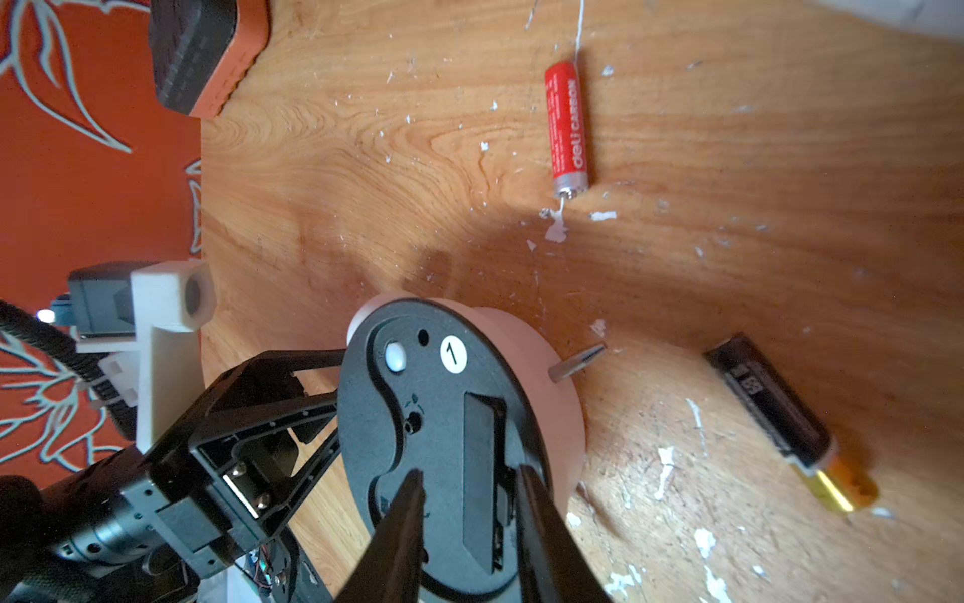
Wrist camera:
**Question:** If x-coordinates increased from the right edge toward the left edge, would the red battery at pixel [564, 95] have a higher x-coordinate than the black-and-yellow battery at pixel [798, 432]?
**Answer:** yes

**Question:** Which side edge of the image is the black-and-yellow battery at pixel [798, 432] close to, left or right?
**Answer:** right

**Question:** Treated as a south-up map, would the black-and-yellow battery at pixel [798, 432] lie to the south of the red battery at pixel [564, 95]?
**Answer:** no

